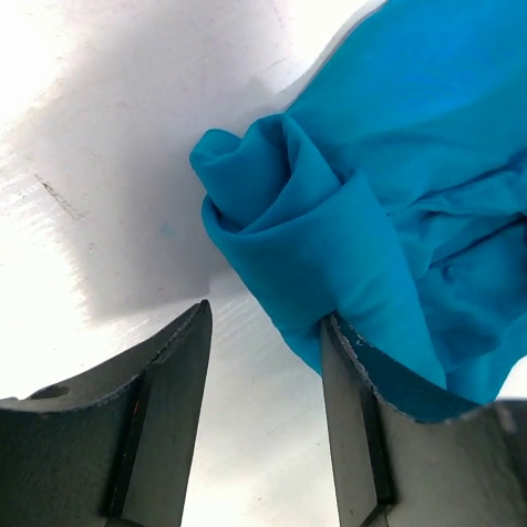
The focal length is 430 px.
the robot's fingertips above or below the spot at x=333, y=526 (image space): above
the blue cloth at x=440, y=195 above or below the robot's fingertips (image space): above
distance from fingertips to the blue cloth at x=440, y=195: 8.5 cm
